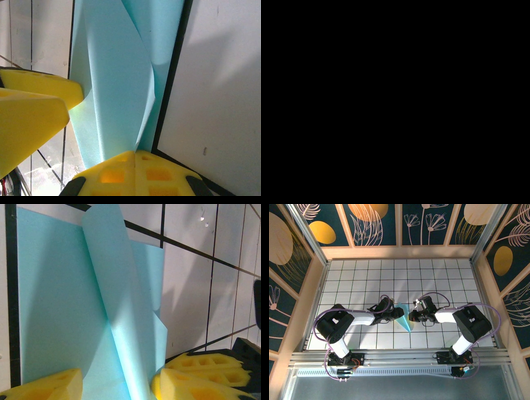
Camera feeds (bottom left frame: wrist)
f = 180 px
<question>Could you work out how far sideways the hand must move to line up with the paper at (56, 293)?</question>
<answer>left 3.1 cm</answer>
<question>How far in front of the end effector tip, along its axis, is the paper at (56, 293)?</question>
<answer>roughly 1.0 cm</answer>
